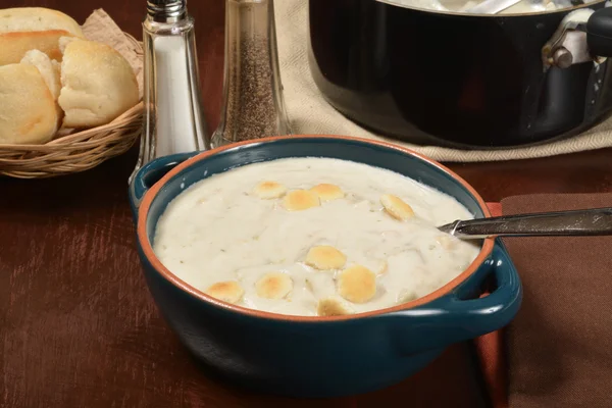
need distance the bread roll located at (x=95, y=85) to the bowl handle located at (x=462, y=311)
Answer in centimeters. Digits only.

29.6

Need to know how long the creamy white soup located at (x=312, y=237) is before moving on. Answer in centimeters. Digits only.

14.1

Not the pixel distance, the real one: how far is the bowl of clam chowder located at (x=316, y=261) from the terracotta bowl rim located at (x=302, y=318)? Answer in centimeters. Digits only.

6.2

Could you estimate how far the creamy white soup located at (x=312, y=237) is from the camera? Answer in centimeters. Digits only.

52.2

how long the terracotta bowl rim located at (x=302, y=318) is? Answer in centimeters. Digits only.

14.1

